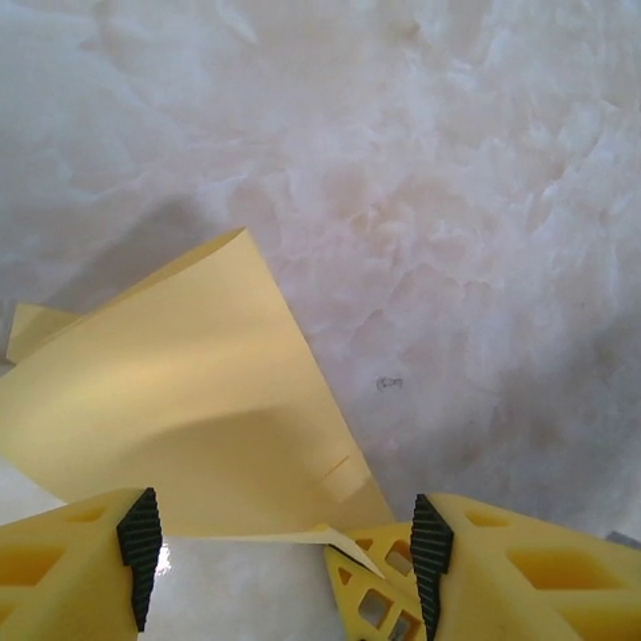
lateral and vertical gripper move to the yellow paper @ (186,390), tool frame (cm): left by 3.2; down by 2.2
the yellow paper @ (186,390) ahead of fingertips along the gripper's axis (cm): 7.4
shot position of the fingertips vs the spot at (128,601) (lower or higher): higher
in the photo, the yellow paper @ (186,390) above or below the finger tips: above
